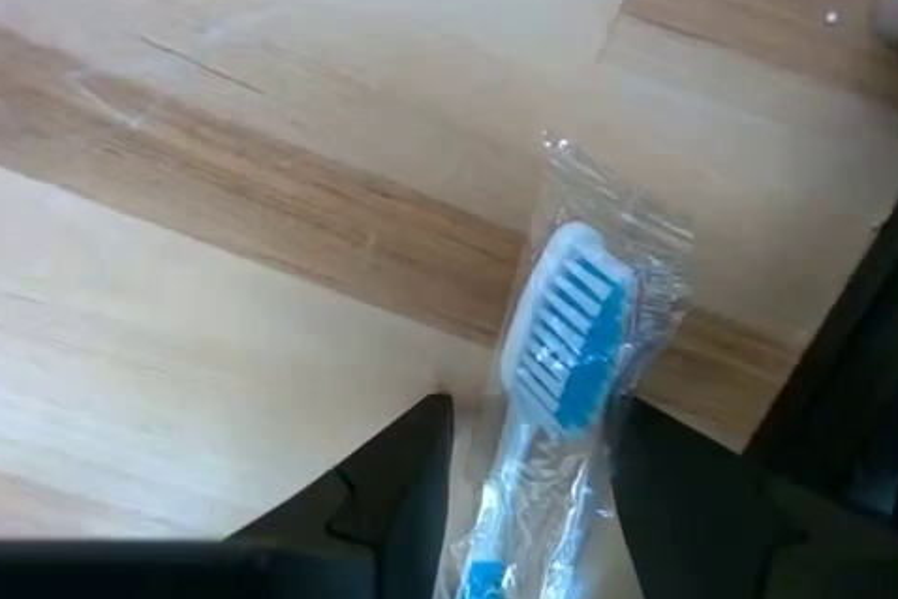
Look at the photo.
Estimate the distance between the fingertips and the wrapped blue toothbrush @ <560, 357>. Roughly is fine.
about 2 cm

